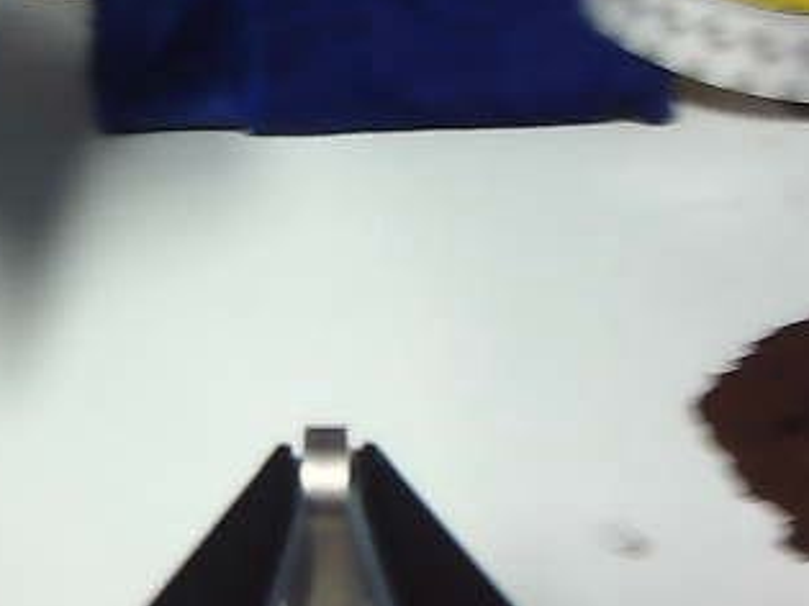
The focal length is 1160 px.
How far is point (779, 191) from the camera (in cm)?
37.1
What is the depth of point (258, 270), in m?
0.346
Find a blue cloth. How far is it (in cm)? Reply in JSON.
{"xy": [419, 19], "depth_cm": 44.9}
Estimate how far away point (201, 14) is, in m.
0.479
